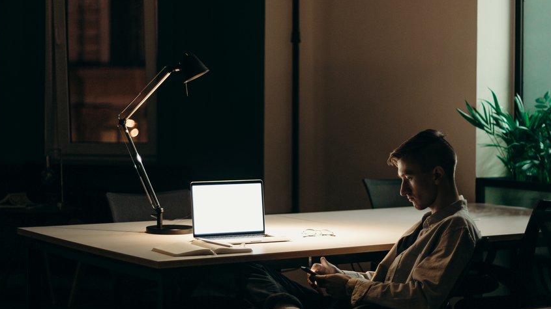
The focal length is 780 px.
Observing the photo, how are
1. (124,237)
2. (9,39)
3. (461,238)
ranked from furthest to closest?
(9,39), (124,237), (461,238)

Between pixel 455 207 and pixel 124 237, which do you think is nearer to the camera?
pixel 455 207

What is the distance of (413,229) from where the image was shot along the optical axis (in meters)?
2.73

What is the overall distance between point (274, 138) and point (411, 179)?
3.25 m

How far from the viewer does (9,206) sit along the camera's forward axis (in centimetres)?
542

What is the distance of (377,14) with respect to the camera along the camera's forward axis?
5.55m

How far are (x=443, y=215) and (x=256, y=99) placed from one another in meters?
3.20

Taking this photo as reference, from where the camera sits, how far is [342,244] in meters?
3.11

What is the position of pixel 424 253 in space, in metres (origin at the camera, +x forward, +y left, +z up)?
(2.50, -0.48, -0.32)

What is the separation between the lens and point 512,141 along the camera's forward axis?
4.76m

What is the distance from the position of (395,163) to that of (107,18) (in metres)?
3.98

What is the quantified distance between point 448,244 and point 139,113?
4.00m

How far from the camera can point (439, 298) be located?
93.5 inches

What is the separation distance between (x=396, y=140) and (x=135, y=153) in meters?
2.50

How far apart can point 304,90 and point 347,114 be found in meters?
0.39

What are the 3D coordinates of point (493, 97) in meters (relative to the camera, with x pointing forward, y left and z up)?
(4.68, -1.32, 0.35)

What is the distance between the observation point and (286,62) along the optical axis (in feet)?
19.2

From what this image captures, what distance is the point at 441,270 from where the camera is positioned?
93.4 inches

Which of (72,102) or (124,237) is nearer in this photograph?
(124,237)

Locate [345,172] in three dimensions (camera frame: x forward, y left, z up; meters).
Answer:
(5.89, -0.53, -0.13)

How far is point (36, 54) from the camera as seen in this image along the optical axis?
6010mm

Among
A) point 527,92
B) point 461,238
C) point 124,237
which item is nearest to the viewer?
point 461,238

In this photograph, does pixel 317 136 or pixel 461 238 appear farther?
pixel 317 136
